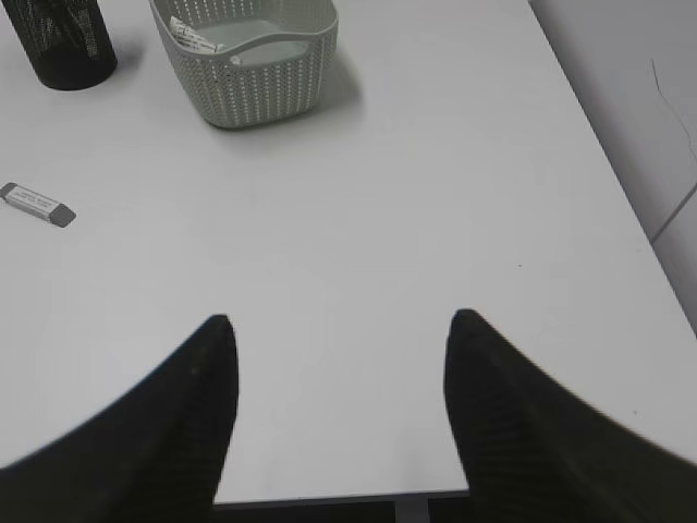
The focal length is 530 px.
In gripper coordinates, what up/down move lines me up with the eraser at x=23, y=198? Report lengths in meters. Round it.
0.07 m down

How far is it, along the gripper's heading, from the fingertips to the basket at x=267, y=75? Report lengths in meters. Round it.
0.37 m

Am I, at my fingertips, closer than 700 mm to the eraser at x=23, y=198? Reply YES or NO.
YES

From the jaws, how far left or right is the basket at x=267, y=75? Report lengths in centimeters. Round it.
6 cm to the left

